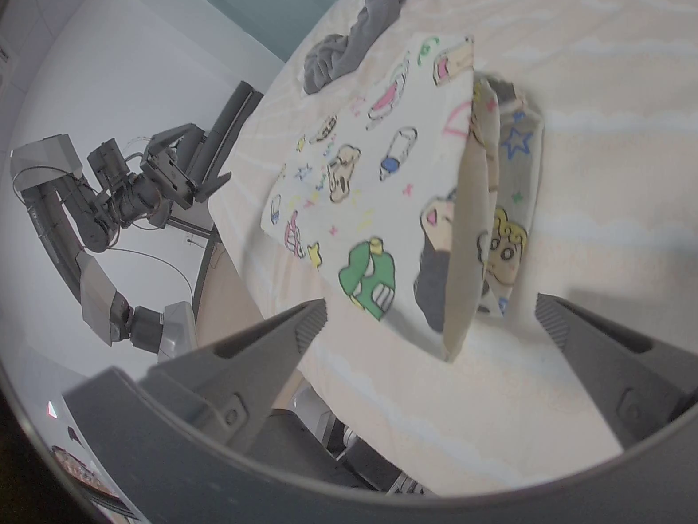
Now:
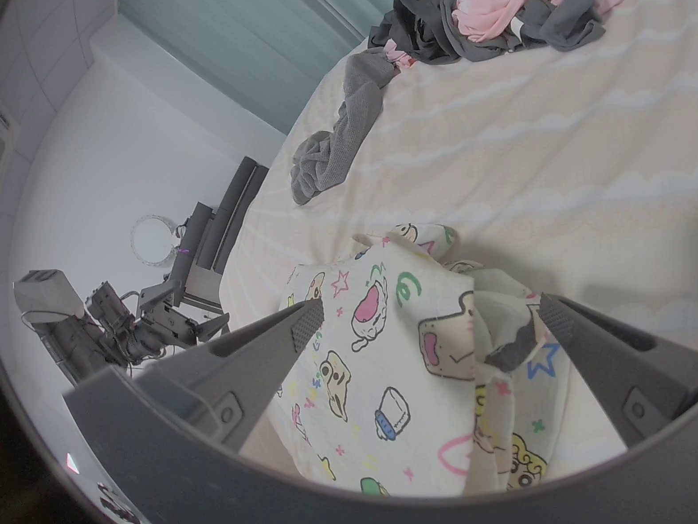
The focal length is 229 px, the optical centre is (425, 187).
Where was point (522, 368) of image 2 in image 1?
[503, 149]
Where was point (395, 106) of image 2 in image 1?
[412, 13]
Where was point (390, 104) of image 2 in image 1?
[407, 12]
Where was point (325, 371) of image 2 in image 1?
[333, 165]
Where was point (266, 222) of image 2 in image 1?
[268, 124]
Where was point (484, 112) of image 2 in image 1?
[489, 10]
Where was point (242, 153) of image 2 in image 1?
[239, 77]
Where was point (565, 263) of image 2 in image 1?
[538, 83]
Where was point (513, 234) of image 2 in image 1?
[501, 71]
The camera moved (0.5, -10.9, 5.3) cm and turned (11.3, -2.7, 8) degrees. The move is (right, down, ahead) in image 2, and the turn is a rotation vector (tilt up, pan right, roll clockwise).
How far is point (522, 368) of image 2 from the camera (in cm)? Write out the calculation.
In image 1: (503, 149)
Lens distortion: too large to triangulate
Depth by eye: about 10.6 cm
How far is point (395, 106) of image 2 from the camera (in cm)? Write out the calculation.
In image 1: (412, 13)
Lens distortion: too large to triangulate
Depth by eye: about 37.7 cm
